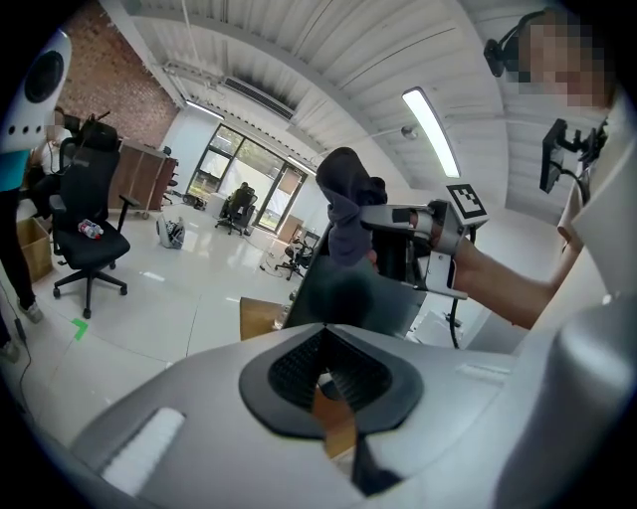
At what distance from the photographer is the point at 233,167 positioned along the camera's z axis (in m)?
3.970

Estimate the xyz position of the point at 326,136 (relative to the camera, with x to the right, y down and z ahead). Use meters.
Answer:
(0.129, -2.426, 2.703)

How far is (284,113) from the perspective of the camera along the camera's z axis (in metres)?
2.011

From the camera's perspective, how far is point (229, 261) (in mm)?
2073

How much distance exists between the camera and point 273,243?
4128 millimetres

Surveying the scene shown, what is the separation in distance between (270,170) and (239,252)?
3326 mm

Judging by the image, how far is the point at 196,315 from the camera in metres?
0.982

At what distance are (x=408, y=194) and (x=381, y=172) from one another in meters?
0.826

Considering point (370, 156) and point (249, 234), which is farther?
point (249, 234)

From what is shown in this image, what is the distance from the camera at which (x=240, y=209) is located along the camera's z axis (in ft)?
9.810

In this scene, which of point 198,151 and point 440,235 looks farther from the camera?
point 198,151

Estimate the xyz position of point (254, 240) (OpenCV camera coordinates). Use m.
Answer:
(-1.651, -0.298, 3.551)

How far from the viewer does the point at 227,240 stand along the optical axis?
2729 mm

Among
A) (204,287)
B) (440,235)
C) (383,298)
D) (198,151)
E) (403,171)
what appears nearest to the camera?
(440,235)

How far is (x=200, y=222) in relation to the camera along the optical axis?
2.720 meters

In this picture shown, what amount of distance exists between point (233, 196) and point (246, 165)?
2004 millimetres

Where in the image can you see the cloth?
[345, 204]

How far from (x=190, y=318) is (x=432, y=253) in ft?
4.914

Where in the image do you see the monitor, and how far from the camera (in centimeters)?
(343, 297), 27.3 centimeters
